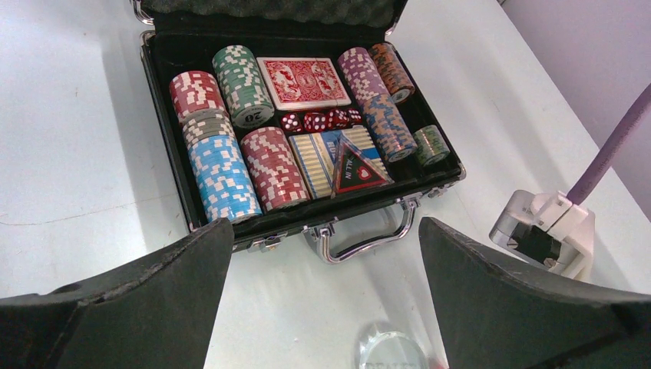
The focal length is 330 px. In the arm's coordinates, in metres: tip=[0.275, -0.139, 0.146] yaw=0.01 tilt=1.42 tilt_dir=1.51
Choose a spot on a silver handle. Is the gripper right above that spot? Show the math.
Silver handle: pixel (322, 234)
Where the gripper would land: (255, 289)
Offset right in the image ≈ 0.044 m
Offset up in the image ≈ 0.042 m
Image right, in the arm's axes = (cos(yaw), sin(yaw)) = (cos(0.01), sin(0.01)) = (1.000, 0.010)
Image up, in the arm's axes = (-sin(yaw), cos(yaw)) = (-0.010, 1.000)
Move = offset right × image right + offset up × image up = 0.044 × (1.000, 0.010) + 0.042 × (-0.010, 1.000) = (0.044, 0.042) m
New position = tip + move = (0.275, -0.139) + (0.044, 0.042) = (0.319, -0.097) m
Length of the move = √(0.044² + 0.042²) = 0.061 m
Lined up (within 0.02 m)? 0.061 ≥ 0.02, so no
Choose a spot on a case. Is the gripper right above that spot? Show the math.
Case: pixel (315, 28)
Where the gripper would land: (255, 289)
Offset right in the image ≈ 0.028 m
Offset up in the image ≈ 0.277 m
Image right, in the arm's axes = (cos(yaw), sin(yaw)) = (cos(0.01), sin(0.01)) = (1.000, 0.010)
Image up, in the arm's axes = (-sin(yaw), cos(yaw)) = (-0.010, 1.000)
Move = offset right × image right + offset up × image up = 0.028 × (1.000, 0.010) + 0.277 × (-0.010, 1.000) = (0.025, 0.277) m
New position = tip + move = (0.275, -0.139) + (0.025, 0.277) = (0.300, 0.138) m
Length of the move = √(0.025² + 0.277²) = 0.278 m
Lined up (within 0.02 m)? 0.278 ≥ 0.02, so no
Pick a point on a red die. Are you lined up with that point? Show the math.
Red die: pixel (315, 122)
Where the gripper would land: (255, 289)
Offset right in the image ≈ 0.037 m
Offset up in the image ≈ 0.160 m
Image right, in the arm's axes = (cos(yaw), sin(yaw)) = (cos(0.01), sin(0.01)) = (1.000, 0.010)
Image up, in the arm's axes = (-sin(yaw), cos(yaw)) = (-0.010, 1.000)
Move = offset right × image right + offset up × image up = 0.037 × (1.000, 0.010) + 0.160 × (-0.010, 1.000) = (0.035, 0.160) m
New position = tip + move = (0.275, -0.139) + (0.035, 0.160) = (0.310, 0.021) m
Length of the move = √(0.035² + 0.160²) = 0.164 m
Lined up (within 0.02 m)? 0.164 ≥ 0.02, so no
